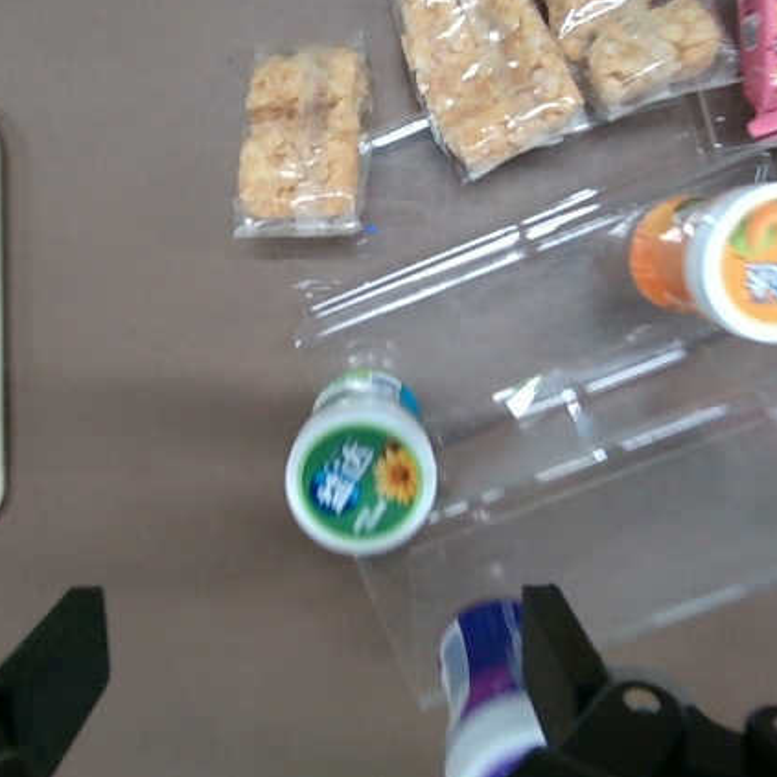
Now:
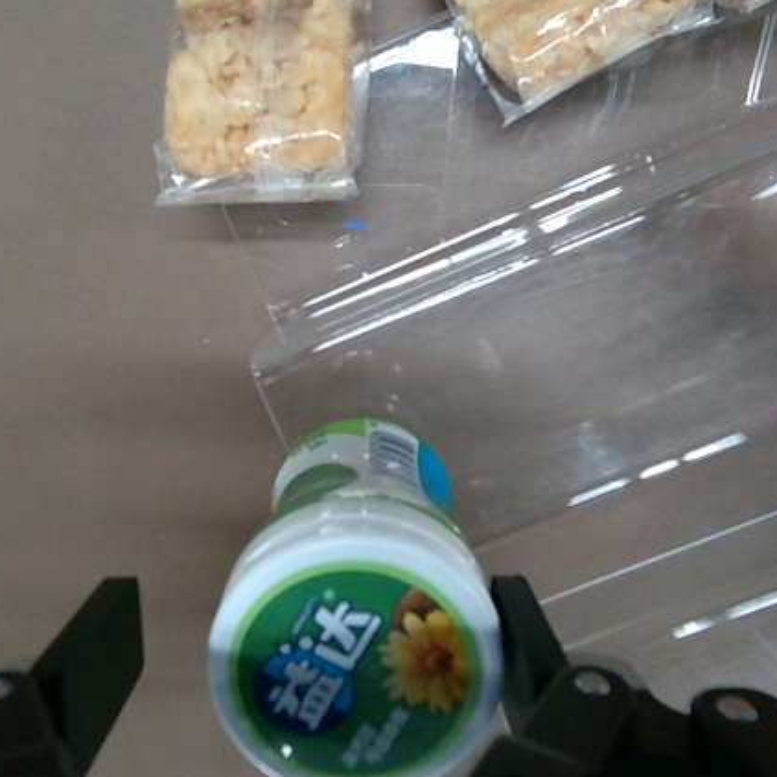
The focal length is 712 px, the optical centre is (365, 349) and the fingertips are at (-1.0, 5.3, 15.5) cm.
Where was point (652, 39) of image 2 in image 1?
[551, 136]
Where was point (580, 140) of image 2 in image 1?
[510, 197]
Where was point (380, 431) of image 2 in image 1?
[378, 376]
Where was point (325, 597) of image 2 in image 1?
[347, 440]
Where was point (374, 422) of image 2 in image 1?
[374, 371]
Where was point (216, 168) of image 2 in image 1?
[271, 214]
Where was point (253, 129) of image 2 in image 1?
[296, 190]
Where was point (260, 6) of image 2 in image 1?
[300, 109]
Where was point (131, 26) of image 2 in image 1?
[211, 113]
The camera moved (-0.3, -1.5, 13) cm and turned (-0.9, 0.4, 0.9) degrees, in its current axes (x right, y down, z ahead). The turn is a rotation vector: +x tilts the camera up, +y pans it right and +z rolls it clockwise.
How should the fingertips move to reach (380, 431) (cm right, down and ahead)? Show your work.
In image 1: (378, 376)
Lens distortion: small
With the camera's turn undone = (378, 376) rotated by (0.9, -0.4, -0.9) degrees = (373, 365)
Parallax in y = 365 − 431 = -66 px
Pixels from centre = 365 − 349 = 16 px
Depth = (focal length × move down − pixels from centre × move ahead) / parallax = (712 × (-1.5) − 16 × 13) / (-66) = (-1068 − 208) / (-66) = -1276 / (-66) = 19.3 cm
Right of the camera = (x − centre x) × depth / focal length = (380 − 365) × 19.3 / 712 = 0.4 cm
Down from the camera = (y − centre y) × depth / focal length = (431 − 349) × 19.3 / 712 = 2.2 cm
Offset = (right, down, depth) − fingertips = (0.4, 2.2, 19.3) − (-1.0, 5.3, 15.5) = (1.4, -3.1, 3.8) cm
If I closed now, would that point be between the fingertips? no
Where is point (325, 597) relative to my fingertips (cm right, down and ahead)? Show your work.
In image 1: (347, 440)
Lens distortion: small
With the camera's turn undone = (347, 440) rotated by (0.9, -0.4, -0.9) degrees = (343, 429)
Parallax in y = 429 − 597 = -168 px
Pixels from centre = 429 − 349 = 80 px
Depth = (focal length × move down − pixels from centre × move ahead) / parallax = (712 × (-1.5) − 80 × 13) / (-168) = (-1068 − 1040) / (-168) = -2108 / (-168) = 12.5 cm
Right of the camera = (x − centre x) × depth / focal length = (325 − 365) × 12.5 / 712 = -0.7 cm
Down from the camera = (y − centre y) × depth / focal length = (597 − 349) × 12.5 / 712 = 4.4 cm
Offset = (right, down, depth) − fingertips = (-0.7, 4.4, 12.5) − (-1.0, 5.3, 15.5) = (0.3, -0.9, -3.0) cm
If I closed now, would that point be between the fingertips? maybe
